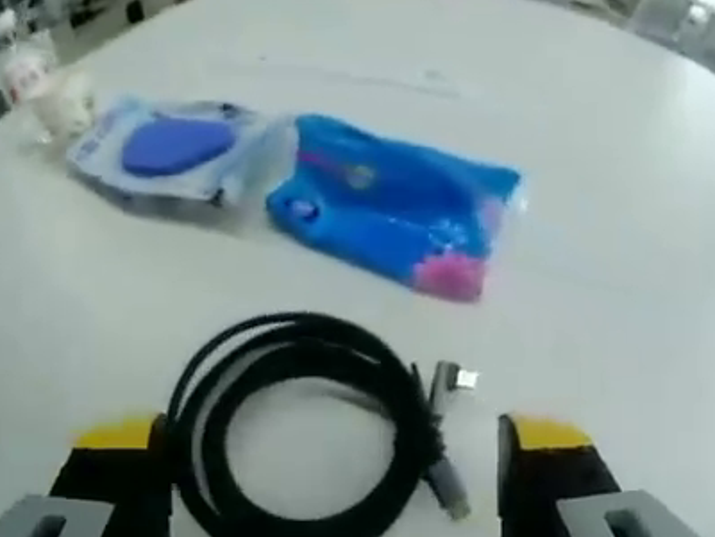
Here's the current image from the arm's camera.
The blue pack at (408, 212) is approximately 71 millimetres in width.
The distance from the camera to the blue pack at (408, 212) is 204 millimetres.
